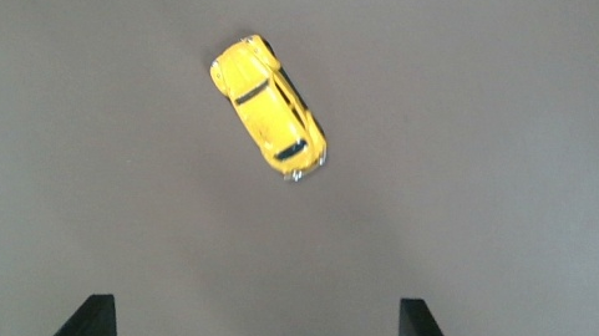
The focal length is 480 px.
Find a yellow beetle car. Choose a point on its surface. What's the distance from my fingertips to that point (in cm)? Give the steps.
Where the fingertips would meet: at (261, 307), depth ≈ 16.4 cm
Yellow beetle car: at (268, 108), depth ≈ 33.3 cm
Forward = object depth - fingertip depth = 33.3 - 16.4 = 16.9 cm
Right of the fingertips ≈ -0.6 cm
Down from the fingertips ≈ -7.6 cm
Total distance = √(forward² + right² + down²) = √(16.9² + (-0.6)² + (-7.6)²) = 18.5 cm
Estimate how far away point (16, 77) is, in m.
0.380
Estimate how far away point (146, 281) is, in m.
0.405
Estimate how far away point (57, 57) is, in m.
0.373
